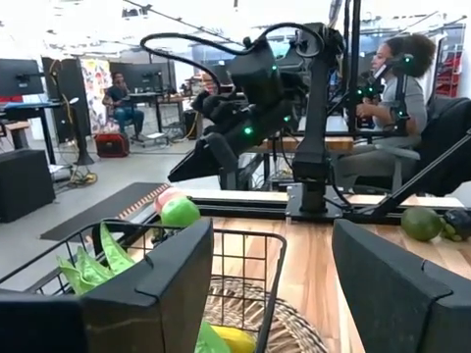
How far is the yellow fruit near (x=235, y=336) from where the fingertips are? Around 0.297m to the yellow fruit near (x=235, y=336).
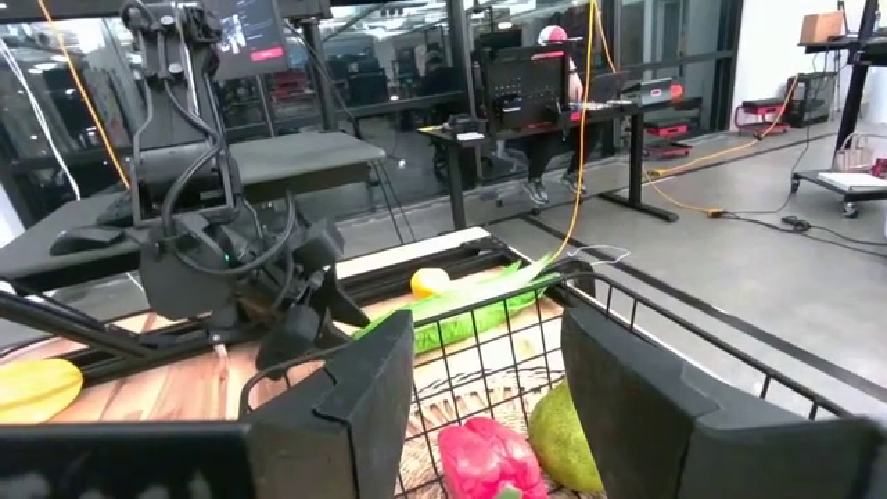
How far is the yellow-green fruit from where the fingertips are? Around 0.243m to the yellow-green fruit.
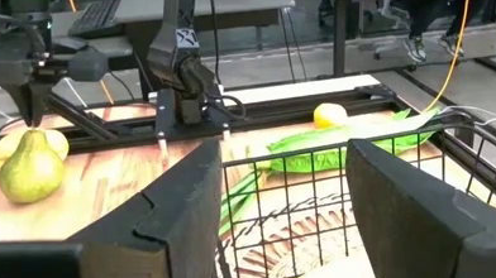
How far is the basket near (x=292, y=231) from where the fingertips are? Around 0.384m to the basket.
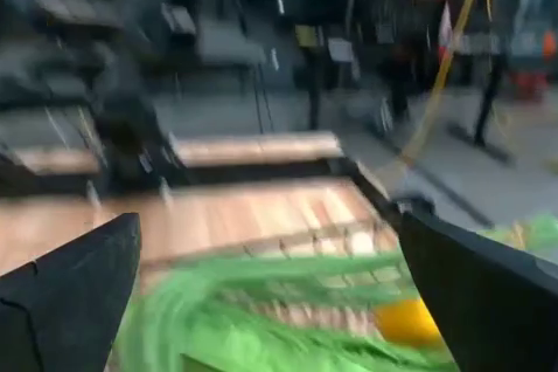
How far is the yellow fruit near (x=403, y=318) from where the fingertips are? Around 0.179m to the yellow fruit near (x=403, y=318).
